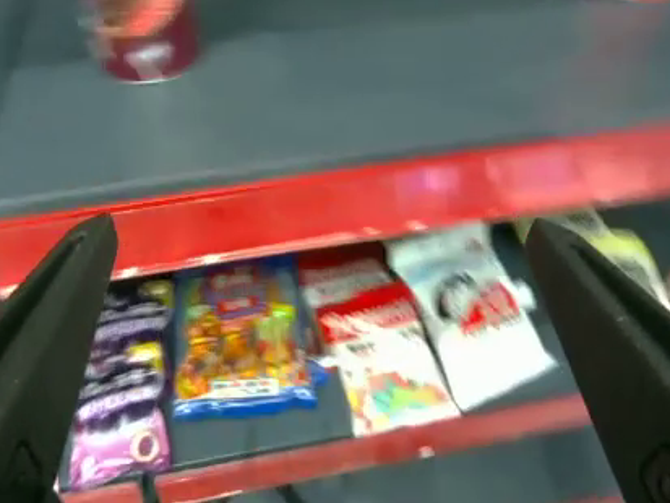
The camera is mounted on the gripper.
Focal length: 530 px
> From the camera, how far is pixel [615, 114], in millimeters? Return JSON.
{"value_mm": 306}
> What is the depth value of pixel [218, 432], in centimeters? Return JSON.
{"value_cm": 58.7}
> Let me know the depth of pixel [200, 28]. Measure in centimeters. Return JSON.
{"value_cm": 36.8}
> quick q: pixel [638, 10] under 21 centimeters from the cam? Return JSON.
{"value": false}
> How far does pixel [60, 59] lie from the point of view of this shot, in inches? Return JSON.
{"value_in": 13.5}
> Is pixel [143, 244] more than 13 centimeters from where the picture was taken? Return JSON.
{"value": true}
